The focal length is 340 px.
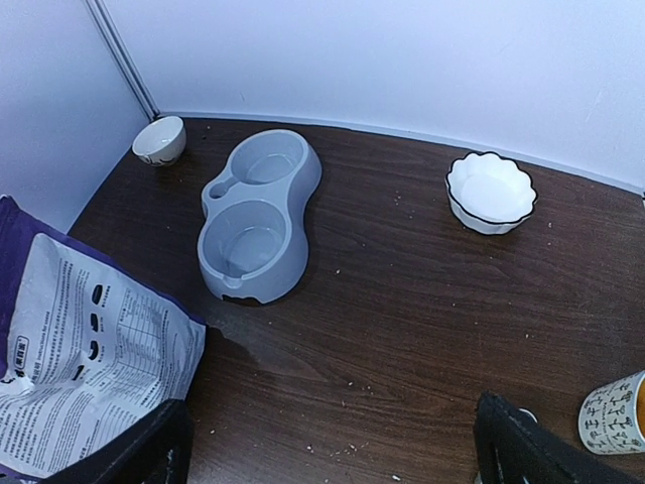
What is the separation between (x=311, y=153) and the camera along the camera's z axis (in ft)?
1.754

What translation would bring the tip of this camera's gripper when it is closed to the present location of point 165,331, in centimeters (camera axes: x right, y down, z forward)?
(-17.2, 4.2, 23.3)

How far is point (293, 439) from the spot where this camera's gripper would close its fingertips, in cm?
31.1

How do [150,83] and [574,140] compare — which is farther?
[150,83]

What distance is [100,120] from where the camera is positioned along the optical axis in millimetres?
666

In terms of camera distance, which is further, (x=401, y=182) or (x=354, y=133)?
(x=354, y=133)

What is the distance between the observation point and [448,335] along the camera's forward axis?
390mm

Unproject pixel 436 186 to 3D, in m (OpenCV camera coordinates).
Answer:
(0.174, -0.085, 0.520)

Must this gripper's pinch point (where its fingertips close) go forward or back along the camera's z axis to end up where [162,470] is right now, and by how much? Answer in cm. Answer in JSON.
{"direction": "back", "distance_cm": 1.7}

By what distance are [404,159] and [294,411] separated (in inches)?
16.69

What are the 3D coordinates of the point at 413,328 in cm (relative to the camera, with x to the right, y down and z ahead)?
(10.6, 10.9, 40.3)

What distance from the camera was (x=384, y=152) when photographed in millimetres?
576

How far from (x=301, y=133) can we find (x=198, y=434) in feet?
1.752

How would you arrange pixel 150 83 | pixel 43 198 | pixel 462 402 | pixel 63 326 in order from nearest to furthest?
pixel 63 326
pixel 462 402
pixel 43 198
pixel 150 83

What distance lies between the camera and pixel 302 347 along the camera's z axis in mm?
409

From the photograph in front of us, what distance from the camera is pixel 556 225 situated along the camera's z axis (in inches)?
17.69

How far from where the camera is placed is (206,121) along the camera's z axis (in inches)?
28.07

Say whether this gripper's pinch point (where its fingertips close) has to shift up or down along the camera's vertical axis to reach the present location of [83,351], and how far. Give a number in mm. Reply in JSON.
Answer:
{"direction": "down", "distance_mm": 34}

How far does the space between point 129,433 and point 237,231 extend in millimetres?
448

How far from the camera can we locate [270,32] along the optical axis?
1.733 ft

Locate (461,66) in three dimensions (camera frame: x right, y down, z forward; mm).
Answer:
(211, -273, 464)

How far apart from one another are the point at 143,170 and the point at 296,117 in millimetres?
347

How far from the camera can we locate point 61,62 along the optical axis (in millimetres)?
515

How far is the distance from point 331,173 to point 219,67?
1.135 feet

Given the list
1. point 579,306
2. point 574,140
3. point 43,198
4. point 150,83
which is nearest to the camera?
point 579,306

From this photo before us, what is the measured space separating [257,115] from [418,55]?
36.7 cm

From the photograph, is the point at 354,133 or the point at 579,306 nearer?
the point at 579,306
